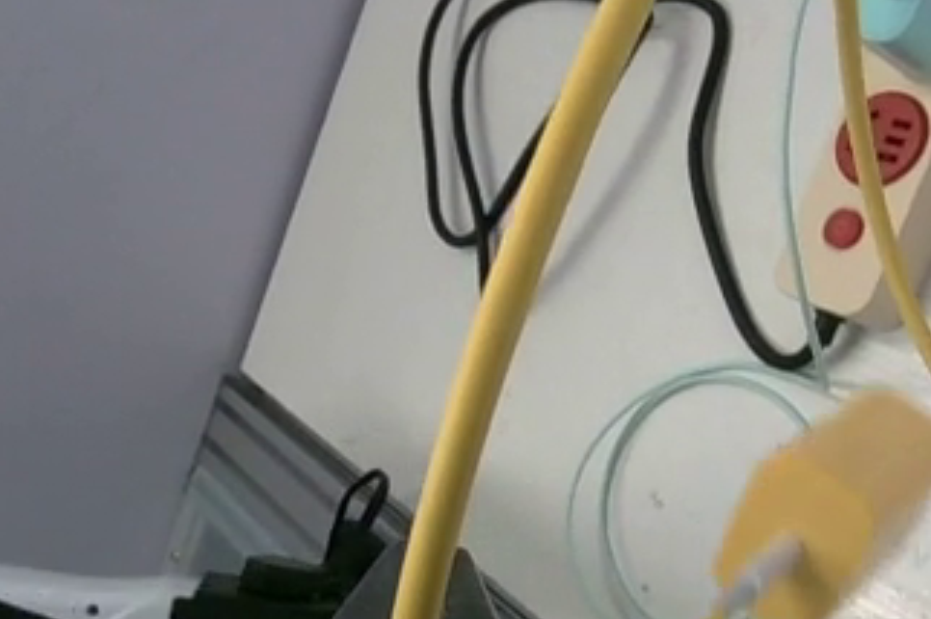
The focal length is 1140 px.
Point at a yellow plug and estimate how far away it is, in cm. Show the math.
Pixel: (854, 481)
Endpoints: (775, 457), (882, 553)
Span in the image = √((882 − 775)² + (553 − 457)²) = 144 px
True span ≈ 2.8 cm
Distance from the camera = focal length × true span / span in the image = 1140 × 2.8 / 144 = 22.2 cm
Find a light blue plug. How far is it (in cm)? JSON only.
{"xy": [923, 24], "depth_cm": 38.2}
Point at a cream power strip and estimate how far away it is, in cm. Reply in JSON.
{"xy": [929, 120], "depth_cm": 41.2}
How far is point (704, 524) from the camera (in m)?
0.498
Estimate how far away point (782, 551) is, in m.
0.230
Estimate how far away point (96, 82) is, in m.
0.700
